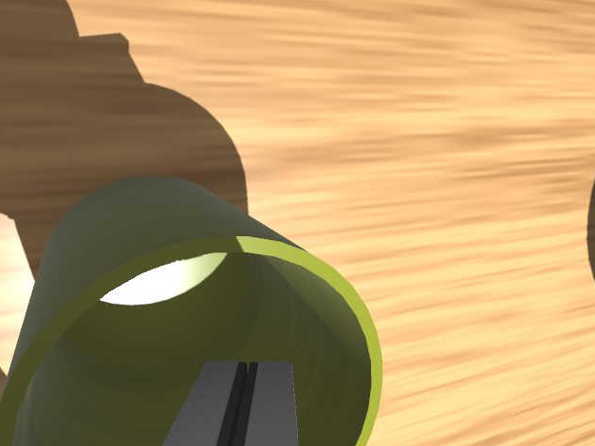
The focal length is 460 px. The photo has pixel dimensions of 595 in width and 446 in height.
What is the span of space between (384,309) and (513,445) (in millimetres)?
150

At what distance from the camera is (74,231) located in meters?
0.12

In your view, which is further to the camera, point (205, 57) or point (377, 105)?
point (377, 105)

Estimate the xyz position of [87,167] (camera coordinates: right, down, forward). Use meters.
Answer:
(-0.070, -0.019, 0.153)

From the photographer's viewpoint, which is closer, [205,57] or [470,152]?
[205,57]

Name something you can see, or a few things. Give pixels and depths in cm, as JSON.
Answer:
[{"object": "mug", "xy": [169, 336], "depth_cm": 17.3}]

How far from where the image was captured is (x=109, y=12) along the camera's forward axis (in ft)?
0.48

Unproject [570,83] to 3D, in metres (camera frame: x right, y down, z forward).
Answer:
(0.139, -0.070, 0.238)

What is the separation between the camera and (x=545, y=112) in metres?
0.23

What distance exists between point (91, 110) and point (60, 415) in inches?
3.66

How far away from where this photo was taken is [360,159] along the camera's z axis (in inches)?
7.71

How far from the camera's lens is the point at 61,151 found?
0.486 feet

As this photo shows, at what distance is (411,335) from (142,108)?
163mm

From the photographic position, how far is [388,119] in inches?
7.77

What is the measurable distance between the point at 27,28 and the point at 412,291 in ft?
0.61

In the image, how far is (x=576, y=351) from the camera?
0.955 ft

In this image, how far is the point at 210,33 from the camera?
160 millimetres
